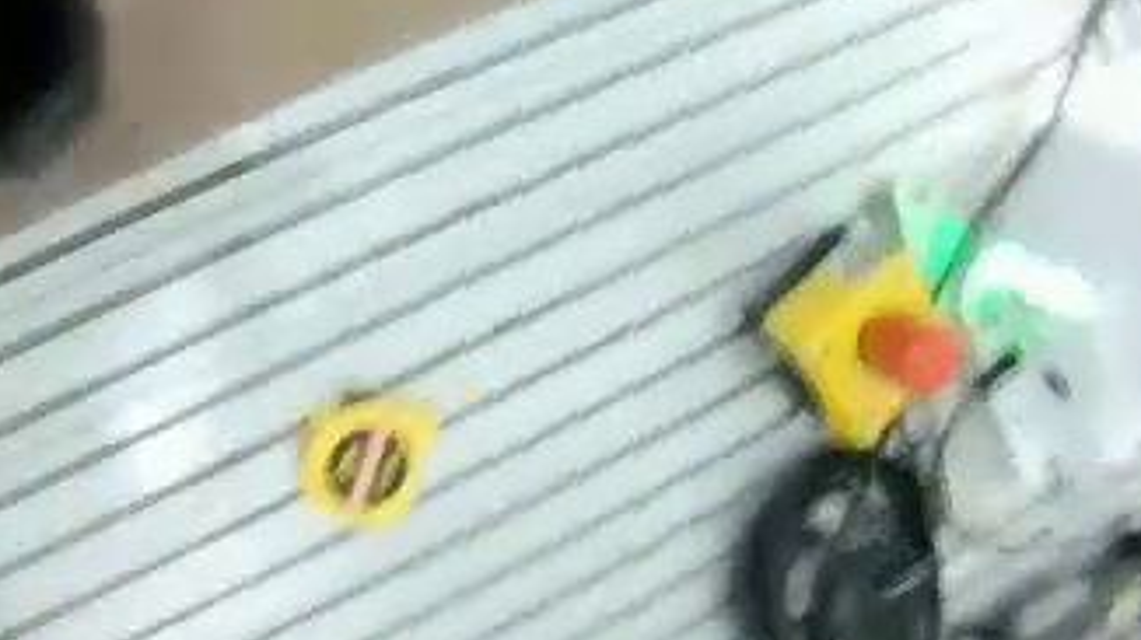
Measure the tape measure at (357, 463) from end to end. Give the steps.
Actual size ≈ 5.8 cm
Opposite edges: (302, 463), (428, 463)
Apparent size = 428 - 302 = 126 px
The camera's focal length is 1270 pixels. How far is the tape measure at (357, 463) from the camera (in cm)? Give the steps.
Distance from the camera = focal length · actual size / apparent size = 1270 · 5.8 / 126 = 58.5 cm
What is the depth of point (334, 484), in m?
0.573
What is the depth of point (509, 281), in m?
0.595
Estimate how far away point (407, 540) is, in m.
0.620
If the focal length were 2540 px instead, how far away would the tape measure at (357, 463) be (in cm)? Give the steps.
Distance from the camera = focal length · actual size / apparent size = 2540 · 5.8 / 126 = 116.9 cm
